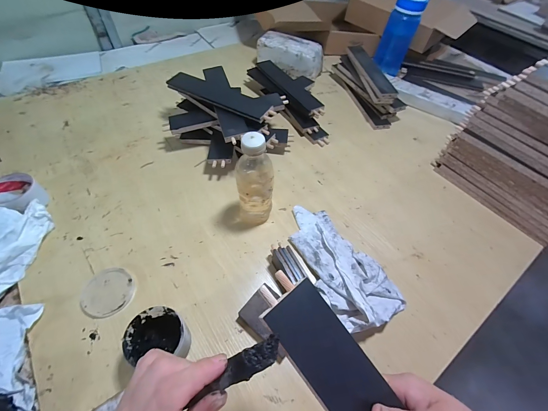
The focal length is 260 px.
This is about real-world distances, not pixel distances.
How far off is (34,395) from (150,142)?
542 mm

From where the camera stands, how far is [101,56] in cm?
93.8

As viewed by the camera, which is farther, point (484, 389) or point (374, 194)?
point (484, 389)

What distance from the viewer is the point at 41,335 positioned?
16.61 inches

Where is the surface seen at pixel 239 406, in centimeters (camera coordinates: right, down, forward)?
(-5.1, 29.6, 38.5)

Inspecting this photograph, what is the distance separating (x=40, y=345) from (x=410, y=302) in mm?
633

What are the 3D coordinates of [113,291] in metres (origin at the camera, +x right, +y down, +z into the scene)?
(-0.286, 0.153, 0.465)

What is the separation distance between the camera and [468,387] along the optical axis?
3.534 feet

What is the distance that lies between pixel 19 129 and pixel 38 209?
368 mm

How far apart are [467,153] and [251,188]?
53.1 centimetres

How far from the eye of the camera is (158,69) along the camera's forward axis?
2.988 ft

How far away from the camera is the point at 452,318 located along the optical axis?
48.0 centimetres

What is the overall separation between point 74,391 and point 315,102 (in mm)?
787

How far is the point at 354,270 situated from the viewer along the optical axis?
49.8 centimetres

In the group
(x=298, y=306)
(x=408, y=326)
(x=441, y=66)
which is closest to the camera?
(x=298, y=306)

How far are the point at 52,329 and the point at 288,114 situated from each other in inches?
28.01

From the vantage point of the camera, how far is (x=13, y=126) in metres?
0.70

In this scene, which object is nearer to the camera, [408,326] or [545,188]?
[408,326]

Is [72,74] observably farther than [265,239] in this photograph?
Yes

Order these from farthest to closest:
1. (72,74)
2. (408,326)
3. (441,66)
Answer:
1. (441,66)
2. (72,74)
3. (408,326)

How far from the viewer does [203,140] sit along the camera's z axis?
70.2 centimetres

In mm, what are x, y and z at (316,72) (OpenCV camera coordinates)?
(144, -456, 896)

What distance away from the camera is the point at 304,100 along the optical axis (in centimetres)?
75.4
